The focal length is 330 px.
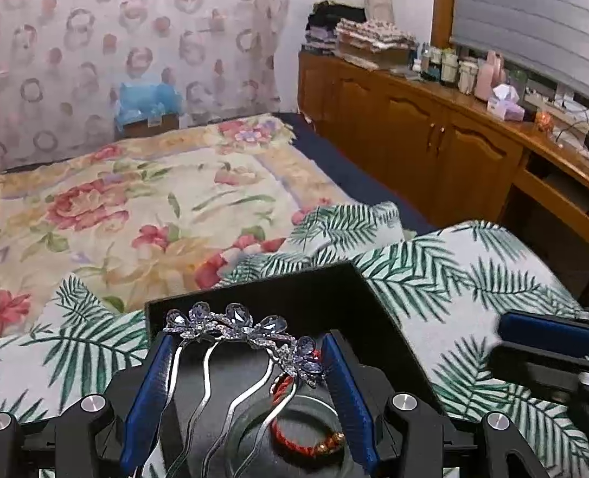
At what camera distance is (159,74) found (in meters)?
1.636

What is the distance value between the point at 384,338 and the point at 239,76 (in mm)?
1987

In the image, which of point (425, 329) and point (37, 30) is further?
point (37, 30)

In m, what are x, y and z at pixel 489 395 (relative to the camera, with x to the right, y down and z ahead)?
(0.148, 0.111, 0.196)

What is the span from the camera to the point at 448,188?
51.31 inches

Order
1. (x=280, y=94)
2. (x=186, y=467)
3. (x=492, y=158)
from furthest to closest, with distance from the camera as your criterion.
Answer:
(x=280, y=94) > (x=492, y=158) > (x=186, y=467)

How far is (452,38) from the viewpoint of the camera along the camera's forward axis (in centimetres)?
147.1

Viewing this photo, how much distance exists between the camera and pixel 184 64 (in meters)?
1.669

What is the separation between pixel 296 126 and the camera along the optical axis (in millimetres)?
1346

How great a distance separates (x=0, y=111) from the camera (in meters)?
1.201

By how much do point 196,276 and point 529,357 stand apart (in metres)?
0.591

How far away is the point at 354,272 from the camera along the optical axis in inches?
7.96

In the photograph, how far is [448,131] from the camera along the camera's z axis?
122.0 centimetres

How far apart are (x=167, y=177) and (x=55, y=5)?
1330mm

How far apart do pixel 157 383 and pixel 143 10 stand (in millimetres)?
1973

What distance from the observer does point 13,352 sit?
0.177 meters

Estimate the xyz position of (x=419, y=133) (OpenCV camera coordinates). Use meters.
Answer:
(0.565, -0.467, 1.365)

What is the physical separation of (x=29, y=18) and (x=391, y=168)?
6.780 feet

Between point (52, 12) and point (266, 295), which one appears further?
point (52, 12)

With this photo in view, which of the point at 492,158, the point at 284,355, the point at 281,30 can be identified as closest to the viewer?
the point at 284,355

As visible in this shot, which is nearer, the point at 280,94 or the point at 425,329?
the point at 425,329

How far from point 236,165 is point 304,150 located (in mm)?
270

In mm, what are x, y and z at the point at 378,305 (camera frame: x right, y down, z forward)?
(48, 37, 184)
